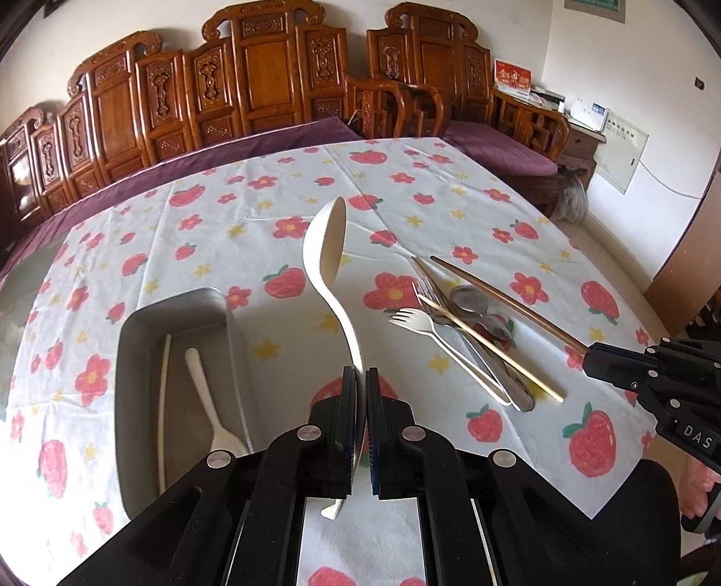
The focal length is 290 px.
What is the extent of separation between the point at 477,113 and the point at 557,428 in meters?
1.582

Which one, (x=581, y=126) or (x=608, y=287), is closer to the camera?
(x=608, y=287)

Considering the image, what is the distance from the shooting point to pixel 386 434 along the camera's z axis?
79 mm

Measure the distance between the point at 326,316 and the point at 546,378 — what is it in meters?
0.243

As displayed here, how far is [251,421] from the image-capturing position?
0.189 metres

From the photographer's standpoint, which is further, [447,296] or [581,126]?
[581,126]

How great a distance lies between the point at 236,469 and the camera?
0.211 ft

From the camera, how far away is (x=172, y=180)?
786 millimetres

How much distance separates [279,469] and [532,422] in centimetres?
25.4

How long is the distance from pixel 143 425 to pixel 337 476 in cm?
24.0

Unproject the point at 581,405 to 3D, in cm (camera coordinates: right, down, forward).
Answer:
(23.5, 11.7, 22.6)

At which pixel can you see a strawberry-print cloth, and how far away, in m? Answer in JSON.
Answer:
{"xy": [266, 208], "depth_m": 0.433}

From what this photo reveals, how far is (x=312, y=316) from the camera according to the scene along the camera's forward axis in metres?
0.298

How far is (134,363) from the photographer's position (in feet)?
0.714

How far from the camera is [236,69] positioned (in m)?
0.858

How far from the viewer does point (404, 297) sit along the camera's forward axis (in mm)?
319

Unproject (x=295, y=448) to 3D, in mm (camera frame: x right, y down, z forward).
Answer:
(-18, 43, 72)

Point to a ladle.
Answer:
[326,246]

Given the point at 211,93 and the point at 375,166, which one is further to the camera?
the point at 211,93
